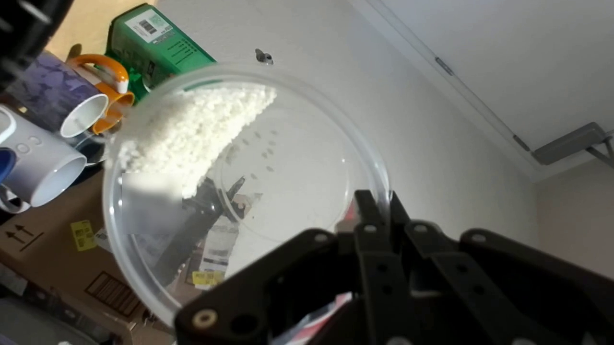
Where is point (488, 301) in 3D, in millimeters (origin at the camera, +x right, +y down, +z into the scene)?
(42, 31, 84)

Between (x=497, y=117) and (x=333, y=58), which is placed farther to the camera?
(x=497, y=117)

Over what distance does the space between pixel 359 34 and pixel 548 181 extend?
5.207 ft

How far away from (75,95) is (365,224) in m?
0.472

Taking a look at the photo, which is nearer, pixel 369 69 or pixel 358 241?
pixel 358 241

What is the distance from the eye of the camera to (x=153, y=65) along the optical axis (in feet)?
1.886

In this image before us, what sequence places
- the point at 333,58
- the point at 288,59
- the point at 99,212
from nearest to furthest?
the point at 99,212
the point at 288,59
the point at 333,58

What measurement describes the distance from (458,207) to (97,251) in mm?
1771

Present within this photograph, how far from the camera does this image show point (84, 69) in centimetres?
52.8

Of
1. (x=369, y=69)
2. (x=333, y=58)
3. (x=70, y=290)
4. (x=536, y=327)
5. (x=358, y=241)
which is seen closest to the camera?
(x=536, y=327)

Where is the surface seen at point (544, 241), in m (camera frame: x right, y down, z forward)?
(1.420, 0.417, 2.136)

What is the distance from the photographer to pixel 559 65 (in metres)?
1.890

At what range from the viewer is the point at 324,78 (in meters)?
1.741

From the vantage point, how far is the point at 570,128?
2.107 m

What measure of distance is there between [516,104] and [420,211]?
40.03 inches

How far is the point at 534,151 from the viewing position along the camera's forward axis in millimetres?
2292

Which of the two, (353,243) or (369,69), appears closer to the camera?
(353,243)

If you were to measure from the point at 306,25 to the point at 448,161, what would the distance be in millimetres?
1095

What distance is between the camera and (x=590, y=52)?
5.842ft

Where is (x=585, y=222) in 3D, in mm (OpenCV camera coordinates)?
(1561, 281, 1998)

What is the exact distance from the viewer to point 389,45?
7.248 ft

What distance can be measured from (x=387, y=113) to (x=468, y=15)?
0.684 meters

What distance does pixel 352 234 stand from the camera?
0.132 metres
